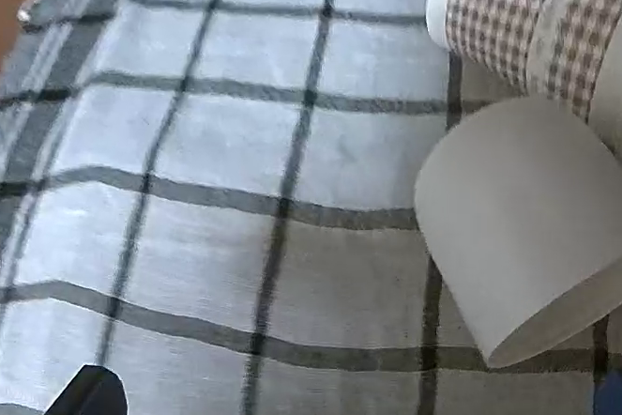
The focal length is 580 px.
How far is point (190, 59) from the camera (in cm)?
26.3
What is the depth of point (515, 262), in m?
0.146
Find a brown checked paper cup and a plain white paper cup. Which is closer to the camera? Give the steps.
Brown checked paper cup: at (578, 33), depth: about 18.3 cm
Plain white paper cup: at (541, 236), depth: about 14.4 cm
Compare the depths: 14.4 < 18.3
Answer: plain white paper cup
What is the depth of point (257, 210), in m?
0.224
